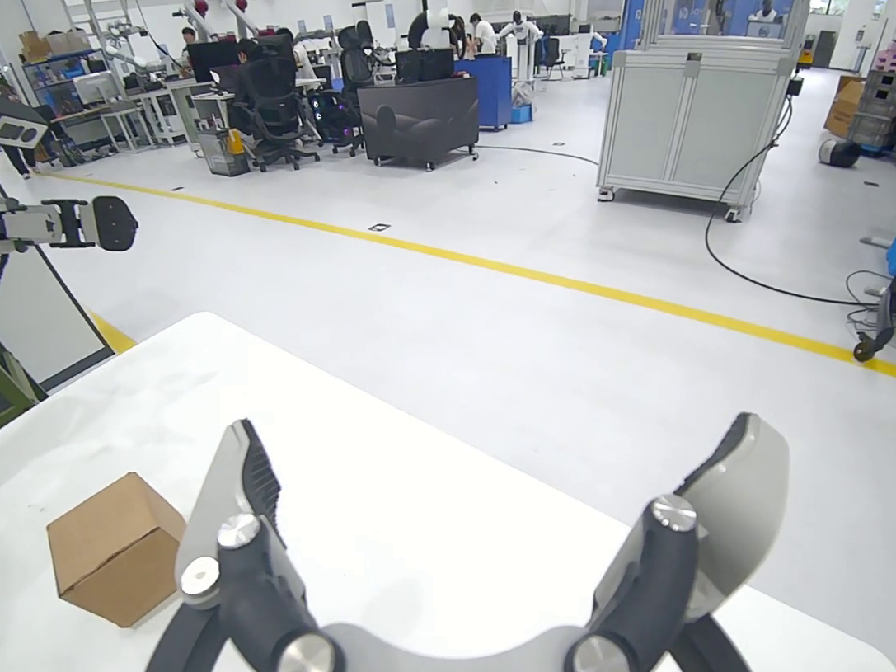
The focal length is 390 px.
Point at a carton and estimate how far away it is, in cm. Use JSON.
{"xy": [115, 546], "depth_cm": 29.5}
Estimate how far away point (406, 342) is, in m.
1.623
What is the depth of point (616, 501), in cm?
106.4
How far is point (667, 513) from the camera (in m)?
0.079
